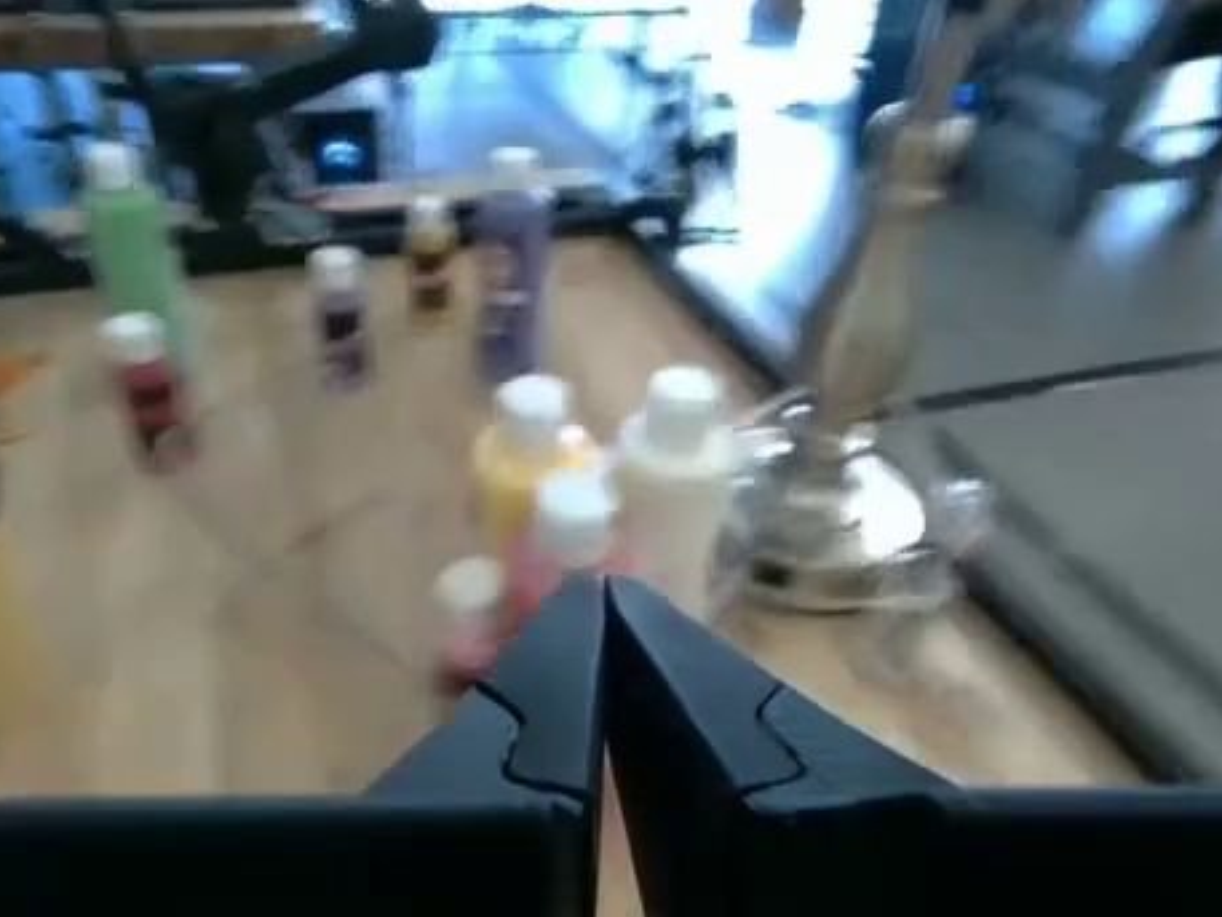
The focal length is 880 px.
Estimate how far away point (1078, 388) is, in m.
2.237
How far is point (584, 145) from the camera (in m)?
3.210
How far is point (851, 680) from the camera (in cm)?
43.6
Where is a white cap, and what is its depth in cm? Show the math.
Position in the image: (573, 501)
Endpoints: (536, 519), (611, 519)
Apparent span = 611 − 536 = 75 px
Physical span ≈ 2.4 cm
Depth = focal length × physical span / apparent span = 880 × 2.4 / 75 = 28.2 cm
